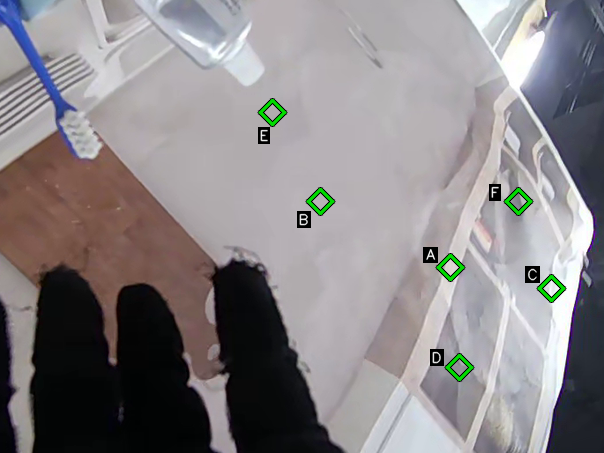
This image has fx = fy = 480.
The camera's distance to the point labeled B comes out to 28.3 inches.
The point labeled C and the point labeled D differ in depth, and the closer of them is the point labeled D.
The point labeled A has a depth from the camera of 32.8 inches.
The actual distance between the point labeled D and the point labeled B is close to 13.6 inches.
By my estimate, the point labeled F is 39.9 inches from the camera.
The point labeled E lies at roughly 27.2 inches from the camera.
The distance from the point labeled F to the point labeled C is 7.1 inches.
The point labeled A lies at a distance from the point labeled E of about 15.3 inches.
